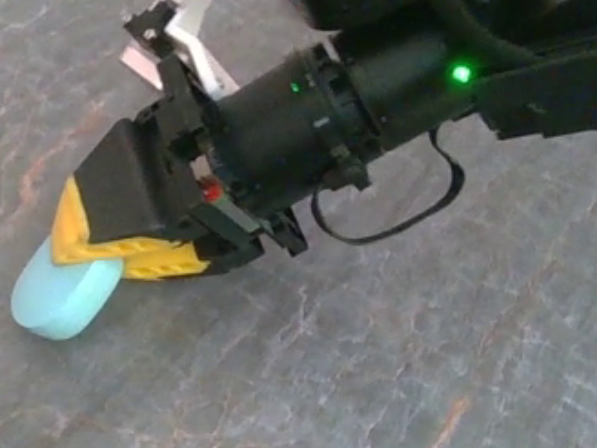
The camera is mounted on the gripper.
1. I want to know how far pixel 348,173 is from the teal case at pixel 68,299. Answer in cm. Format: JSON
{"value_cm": 14.1}
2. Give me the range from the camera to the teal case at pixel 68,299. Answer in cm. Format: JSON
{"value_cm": 32.0}
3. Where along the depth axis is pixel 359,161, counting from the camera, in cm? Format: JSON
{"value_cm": 28.4}
